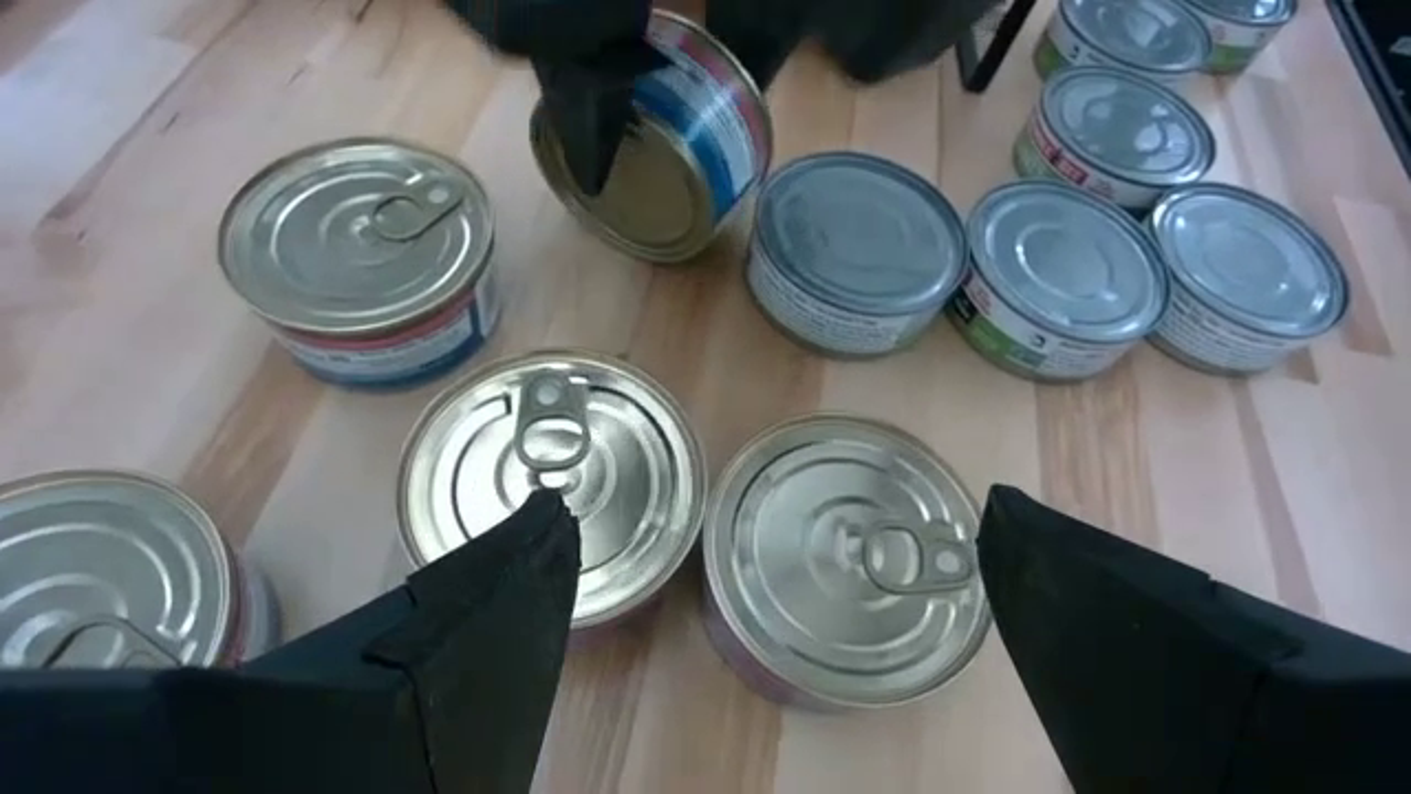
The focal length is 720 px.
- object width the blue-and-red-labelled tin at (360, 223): 8.5 cm.
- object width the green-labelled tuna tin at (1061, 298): 8.3 cm.
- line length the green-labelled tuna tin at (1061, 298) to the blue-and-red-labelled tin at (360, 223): 27.1 cm.
